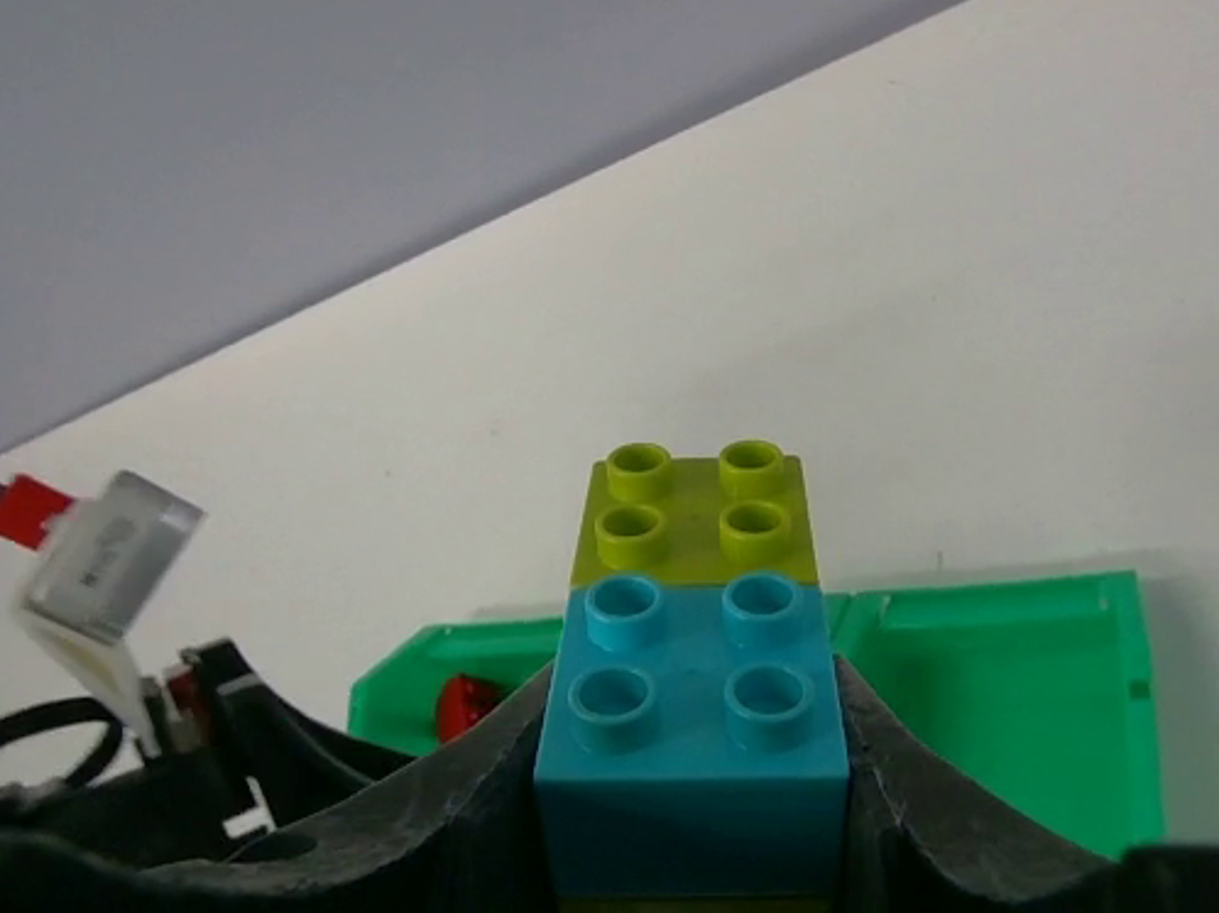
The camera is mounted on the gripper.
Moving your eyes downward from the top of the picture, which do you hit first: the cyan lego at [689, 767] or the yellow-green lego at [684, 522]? the yellow-green lego
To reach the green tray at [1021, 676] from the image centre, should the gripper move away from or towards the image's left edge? away from
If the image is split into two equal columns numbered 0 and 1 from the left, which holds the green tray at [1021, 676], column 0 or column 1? column 1
